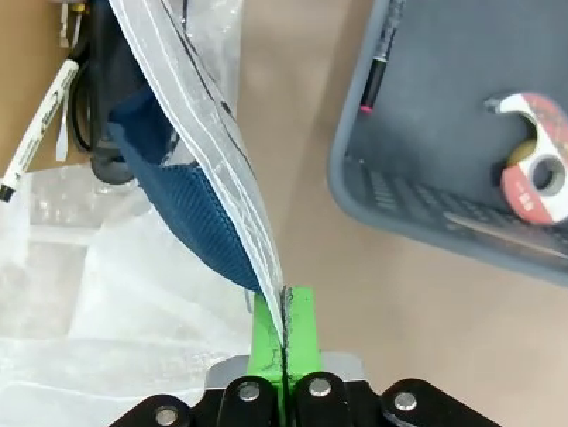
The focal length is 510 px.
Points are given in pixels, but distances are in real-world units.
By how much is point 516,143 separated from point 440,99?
64 mm

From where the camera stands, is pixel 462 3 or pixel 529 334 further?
pixel 529 334

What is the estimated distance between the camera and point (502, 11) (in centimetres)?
31.3

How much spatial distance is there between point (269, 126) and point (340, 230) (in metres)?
0.085

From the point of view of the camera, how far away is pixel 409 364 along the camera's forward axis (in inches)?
14.44

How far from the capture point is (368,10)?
319 millimetres

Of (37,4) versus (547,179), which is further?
(547,179)

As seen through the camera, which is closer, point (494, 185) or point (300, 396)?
point (300, 396)

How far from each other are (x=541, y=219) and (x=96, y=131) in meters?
0.299

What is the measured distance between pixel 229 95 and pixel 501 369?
0.957 ft

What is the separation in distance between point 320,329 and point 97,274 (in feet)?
0.556

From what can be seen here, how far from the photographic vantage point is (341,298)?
1.177 ft

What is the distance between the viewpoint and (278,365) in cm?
11.4

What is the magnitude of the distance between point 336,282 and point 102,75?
20.8cm

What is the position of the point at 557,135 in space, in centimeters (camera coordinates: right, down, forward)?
(19.0, -5.3, 31.8)

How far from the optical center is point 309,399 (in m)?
0.097

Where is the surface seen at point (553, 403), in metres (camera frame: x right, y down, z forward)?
(0.228, 0.162, 0.371)

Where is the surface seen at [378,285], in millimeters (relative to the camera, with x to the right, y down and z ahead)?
(67, 51, 356)

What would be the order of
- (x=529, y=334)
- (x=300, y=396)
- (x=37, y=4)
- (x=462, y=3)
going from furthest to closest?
(x=529, y=334)
(x=462, y=3)
(x=37, y=4)
(x=300, y=396)

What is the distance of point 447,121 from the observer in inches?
13.03

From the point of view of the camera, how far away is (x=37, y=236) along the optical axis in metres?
0.356

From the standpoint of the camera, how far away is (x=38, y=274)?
0.364 meters

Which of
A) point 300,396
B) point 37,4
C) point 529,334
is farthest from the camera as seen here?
point 529,334
